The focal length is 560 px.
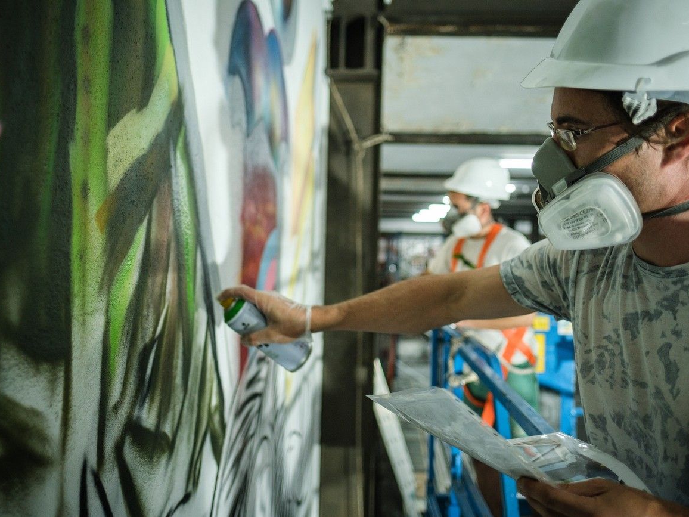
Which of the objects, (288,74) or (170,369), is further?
(288,74)

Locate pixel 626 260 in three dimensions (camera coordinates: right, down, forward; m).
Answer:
(0.68, 0.00, 1.33)

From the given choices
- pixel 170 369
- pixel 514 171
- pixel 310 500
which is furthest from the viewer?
pixel 514 171

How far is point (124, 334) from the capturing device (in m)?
0.97

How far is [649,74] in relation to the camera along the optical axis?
3.72 ft

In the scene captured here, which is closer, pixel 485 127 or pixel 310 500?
pixel 310 500

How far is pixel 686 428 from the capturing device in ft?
3.82

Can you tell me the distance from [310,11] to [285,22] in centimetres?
70

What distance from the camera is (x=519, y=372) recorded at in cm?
406

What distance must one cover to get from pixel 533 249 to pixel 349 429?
2.79 meters

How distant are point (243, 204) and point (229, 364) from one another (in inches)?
18.8

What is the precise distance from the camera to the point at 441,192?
12.3 m

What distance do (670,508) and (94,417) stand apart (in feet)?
3.22

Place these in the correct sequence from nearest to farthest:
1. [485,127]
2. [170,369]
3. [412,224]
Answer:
[170,369], [485,127], [412,224]

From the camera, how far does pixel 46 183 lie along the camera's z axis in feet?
2.38

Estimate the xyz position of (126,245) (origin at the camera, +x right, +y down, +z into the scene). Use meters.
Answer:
(-0.37, -0.02, 0.95)

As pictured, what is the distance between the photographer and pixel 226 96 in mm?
1472

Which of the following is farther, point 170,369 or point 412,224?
point 412,224

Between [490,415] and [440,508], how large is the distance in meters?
0.73

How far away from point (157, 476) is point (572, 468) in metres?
0.84

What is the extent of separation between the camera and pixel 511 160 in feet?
28.8

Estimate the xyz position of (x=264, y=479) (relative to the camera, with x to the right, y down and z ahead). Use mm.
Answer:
(-301, 835, 2134)

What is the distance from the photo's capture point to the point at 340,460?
401cm
